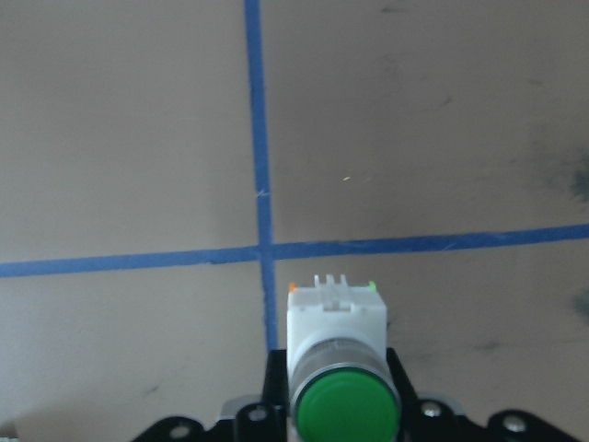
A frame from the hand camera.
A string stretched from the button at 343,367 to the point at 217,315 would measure 19.1 centimetres.
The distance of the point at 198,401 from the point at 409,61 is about 27.6 centimetres.
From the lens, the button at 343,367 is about 12.0 centimetres away.
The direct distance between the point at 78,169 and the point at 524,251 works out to 31.1 centimetres.
